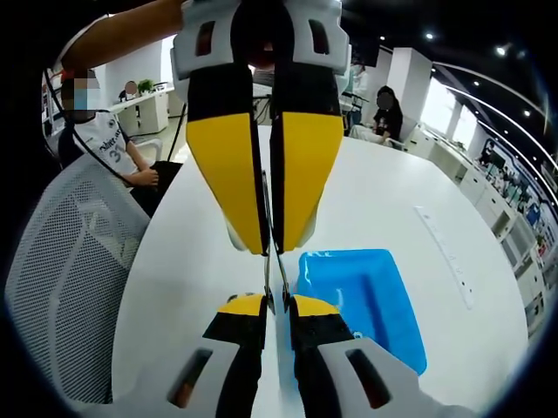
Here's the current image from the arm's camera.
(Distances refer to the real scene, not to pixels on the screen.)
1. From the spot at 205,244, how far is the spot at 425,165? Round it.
Approx. 0.97 meters
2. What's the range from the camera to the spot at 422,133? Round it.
Approx. 2.19 meters
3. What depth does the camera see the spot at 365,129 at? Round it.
Approx. 1.90 meters
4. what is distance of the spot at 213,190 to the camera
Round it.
Approx. 0.05 meters
